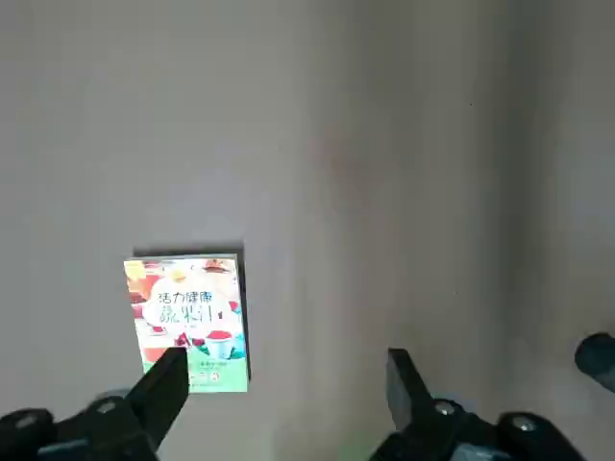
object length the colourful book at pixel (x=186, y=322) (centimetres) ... 24.9
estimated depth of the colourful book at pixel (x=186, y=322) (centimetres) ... 59.4
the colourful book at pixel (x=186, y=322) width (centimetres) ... 17.8
